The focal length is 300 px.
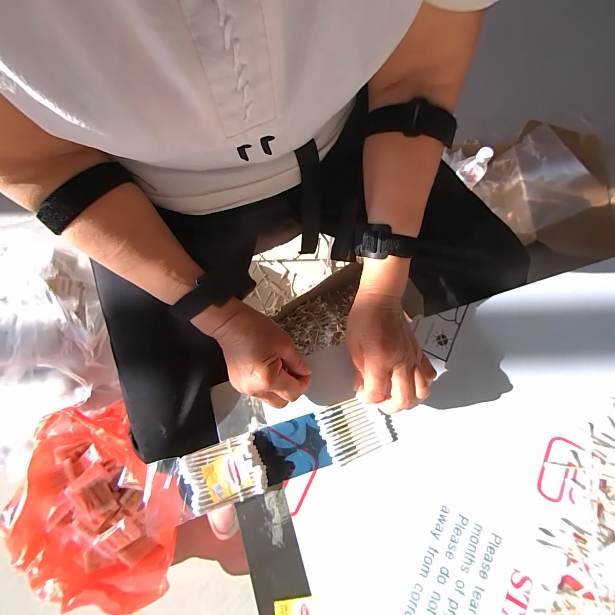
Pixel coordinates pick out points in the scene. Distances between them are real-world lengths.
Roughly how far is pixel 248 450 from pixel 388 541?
18.0 cm

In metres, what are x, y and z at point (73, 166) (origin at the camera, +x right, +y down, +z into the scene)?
(-0.185, -0.111, 0.235)

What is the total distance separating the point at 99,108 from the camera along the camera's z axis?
5.92 inches

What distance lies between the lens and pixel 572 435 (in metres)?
0.341

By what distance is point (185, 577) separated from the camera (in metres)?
0.688

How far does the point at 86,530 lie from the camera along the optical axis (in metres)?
0.623

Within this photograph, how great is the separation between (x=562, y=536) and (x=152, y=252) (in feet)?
1.653

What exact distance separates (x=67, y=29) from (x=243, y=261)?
264mm

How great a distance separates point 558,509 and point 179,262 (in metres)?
0.475

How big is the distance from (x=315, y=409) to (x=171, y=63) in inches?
12.87

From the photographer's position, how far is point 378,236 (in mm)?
304

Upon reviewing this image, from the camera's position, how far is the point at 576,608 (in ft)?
0.977

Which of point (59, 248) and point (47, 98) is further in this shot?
point (59, 248)

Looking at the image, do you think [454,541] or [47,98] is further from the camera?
[454,541]

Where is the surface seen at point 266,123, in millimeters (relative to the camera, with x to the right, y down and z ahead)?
(-25, -114, 185)

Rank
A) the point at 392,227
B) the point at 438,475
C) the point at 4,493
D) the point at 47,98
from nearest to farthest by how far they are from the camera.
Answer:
the point at 47,98, the point at 392,227, the point at 438,475, the point at 4,493

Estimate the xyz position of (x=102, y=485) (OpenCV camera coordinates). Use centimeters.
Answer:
(-43.9, 38.2, 63.8)

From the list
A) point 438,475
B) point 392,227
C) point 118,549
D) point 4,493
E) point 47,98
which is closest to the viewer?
point 47,98

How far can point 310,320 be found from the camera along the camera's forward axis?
75.1 centimetres

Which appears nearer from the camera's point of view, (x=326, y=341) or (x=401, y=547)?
(x=401, y=547)

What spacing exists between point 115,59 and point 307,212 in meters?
0.254

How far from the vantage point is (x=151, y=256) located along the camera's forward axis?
0.879 ft

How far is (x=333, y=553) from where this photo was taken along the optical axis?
31.9 cm
